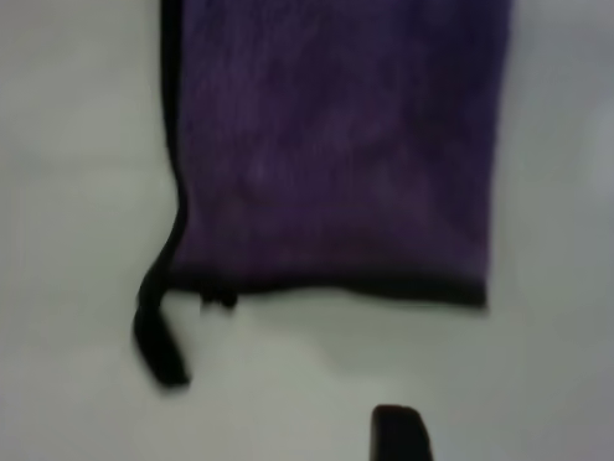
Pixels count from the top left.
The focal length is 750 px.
does the surface at (290, 272) exceed 60 centimetres in distance from the camera -> No.
what depth is the rag near (335, 122) at
[centimetres] -> 24.9 centimetres.
How far into the scene is the surface at (37, 87), counting from the camera, in centimetres? -> 25.9 centimetres.
What's the range from the camera to the surface at (81, 176), in centimetres? -> 26.1 centimetres.
Tell me the distance from the viewpoint to the surface at (32, 320). [centimetres] -> 26.5 centimetres.
What's the camera's distance to the surface at (45, 288), in centimetres? -> 26.4 centimetres.
how far away is the surface at (246, 35) from the camera in this shot
[centimetres] -> 24.9 centimetres.
